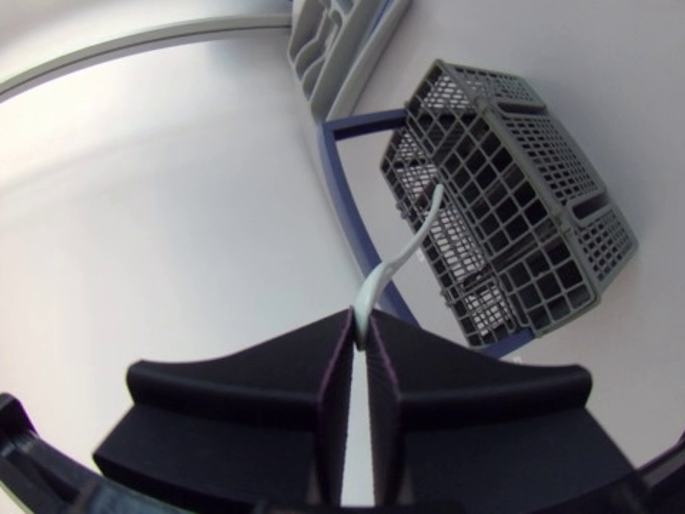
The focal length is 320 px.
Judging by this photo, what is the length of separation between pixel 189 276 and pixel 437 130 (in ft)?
2.067

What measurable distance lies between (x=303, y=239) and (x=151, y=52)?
3.186ft

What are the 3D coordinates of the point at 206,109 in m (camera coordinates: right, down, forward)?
(-0.428, -0.446, 0.862)

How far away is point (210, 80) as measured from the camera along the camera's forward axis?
2.982 feet

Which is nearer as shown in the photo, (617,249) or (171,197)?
(617,249)

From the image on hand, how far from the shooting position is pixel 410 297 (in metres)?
0.579

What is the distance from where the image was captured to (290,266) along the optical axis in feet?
2.486

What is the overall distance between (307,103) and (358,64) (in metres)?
0.215

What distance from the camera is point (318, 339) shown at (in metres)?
0.073

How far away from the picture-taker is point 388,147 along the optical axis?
0.313 metres

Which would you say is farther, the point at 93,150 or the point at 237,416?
the point at 93,150

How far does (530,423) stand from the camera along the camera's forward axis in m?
0.038

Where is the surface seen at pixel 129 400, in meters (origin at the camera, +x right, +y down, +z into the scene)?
(-0.462, 0.318, 0.540)

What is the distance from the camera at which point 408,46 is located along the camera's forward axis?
38.9 cm

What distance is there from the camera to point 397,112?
267 millimetres

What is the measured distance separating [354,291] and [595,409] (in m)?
0.586
